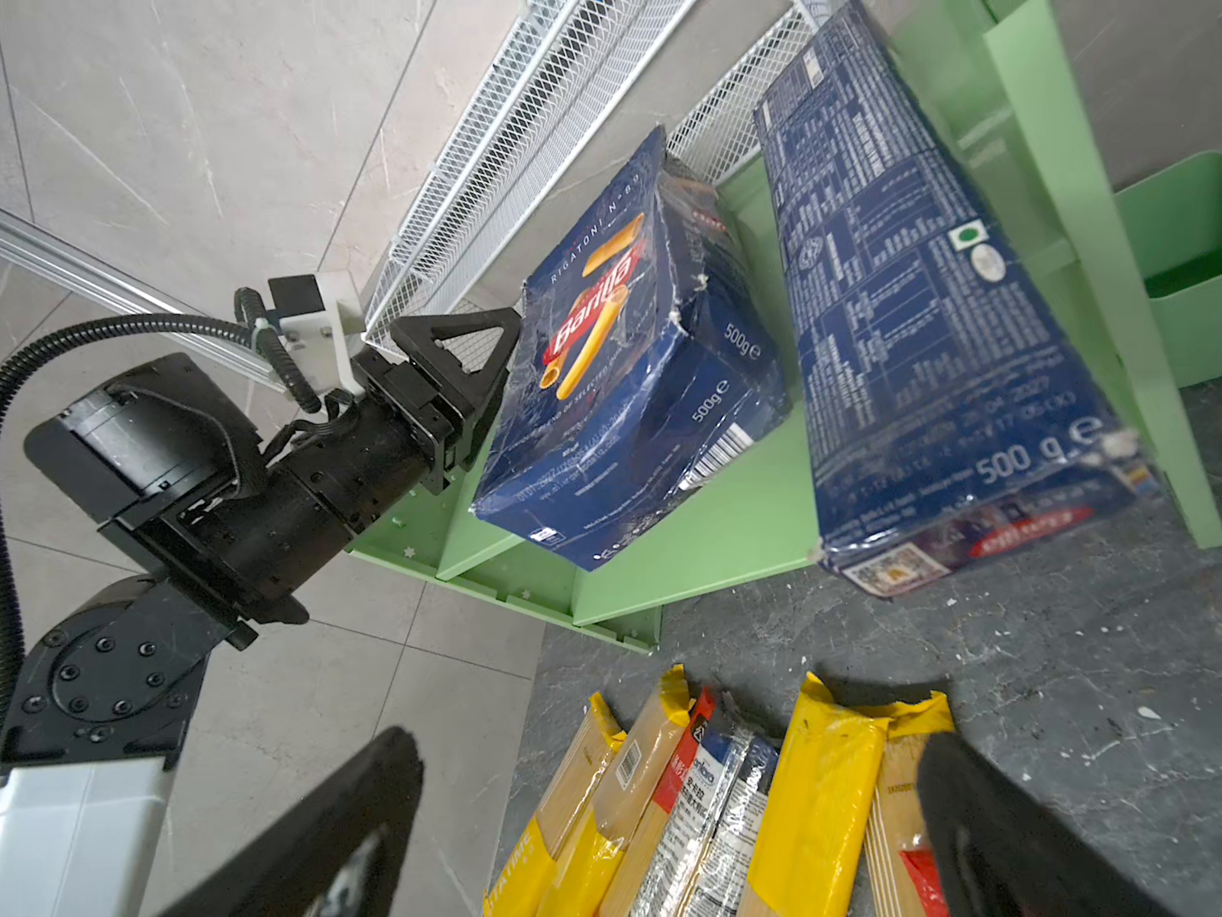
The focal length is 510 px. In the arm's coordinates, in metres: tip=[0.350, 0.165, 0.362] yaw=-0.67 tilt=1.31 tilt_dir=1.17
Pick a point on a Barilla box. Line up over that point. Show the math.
Barilla box: at (974, 450)
Going straight down, the gripper lands at: (1109, 875)
Error right in the image ≈ 0.064 m (measured parallel to the ground, though from here the point appears left of the landing spot)
Error up in the image ≈ 0.052 m
Image right, in the arm's axes = (cos(yaw), sin(yaw)) = (cos(-0.67), sin(-0.67)) = (0.784, -0.621)
Image up, in the arm's axes = (-sin(yaw), cos(yaw)) = (0.621, 0.784)
Move = error right × image right + error up × image up = 0.064 × (0.784, -0.621) + 0.052 × (0.621, 0.784) = (0.082, 0.001) m
Goal = tip + move = (0.350, 0.165) + (0.082, 0.001) = (0.432, 0.166) m
Distance to move = √(0.082² + 0.001²) = 0.082 m
Lined up to begin with (within 0.02 m)? 0.082 ≥ 0.02, so no
